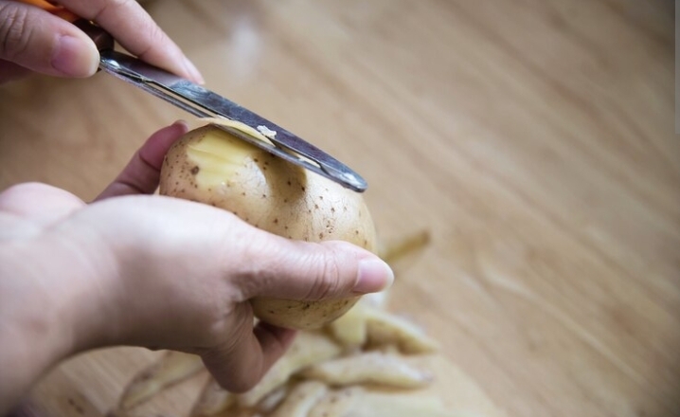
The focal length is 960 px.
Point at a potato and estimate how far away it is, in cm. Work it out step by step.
Position in the image: (270, 207)
Edges: (185, 135), (357, 298)
Size in pixels = sqrt((357 - 185)^2 + (298 - 135)^2) = 237 px
Physical size: about 7.9 cm
Distance from the camera = focal length * physical size / size in pixels = 960 * 7.9 / 237 = 32.0 cm
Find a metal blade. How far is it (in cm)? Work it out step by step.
Position in the image: (228, 110)
Edges: (101, 53), (366, 184)
Size in pixels = sqrt((366 - 101)^2 + (184 - 53)^2) = 296 px
Physical size: about 10.2 cm
Distance from the camera = focal length * physical size / size in pixels = 960 * 10.2 / 296 = 33.1 cm
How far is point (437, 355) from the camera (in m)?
0.432
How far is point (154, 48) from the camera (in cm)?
38.4
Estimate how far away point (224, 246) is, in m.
0.288
